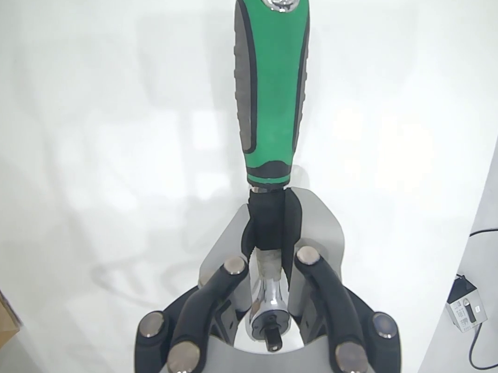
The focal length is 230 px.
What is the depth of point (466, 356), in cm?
114.1
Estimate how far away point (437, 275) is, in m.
0.162
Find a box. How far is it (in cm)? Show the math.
Pixel: (464, 303)
Edges: (447, 311), (479, 296)
Size in pixels = √((479 - 447)² + (311 - 296)²) = 35 px
Actual size ≈ 13.4 cm
Distance from the camera = focal length × actual size / size in pixels = 230 × 13.4 / 35 = 88.1 cm
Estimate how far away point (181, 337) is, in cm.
5.9
